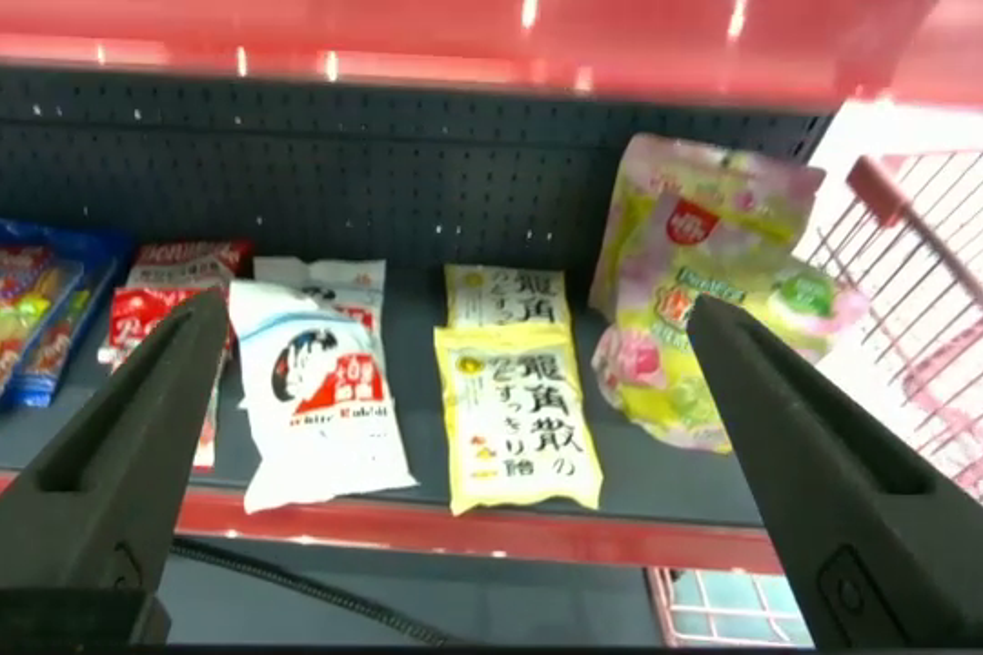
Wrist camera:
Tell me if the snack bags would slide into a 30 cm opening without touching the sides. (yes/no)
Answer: Yes
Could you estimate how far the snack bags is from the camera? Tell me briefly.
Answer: Its depth is about 53.4 cm.
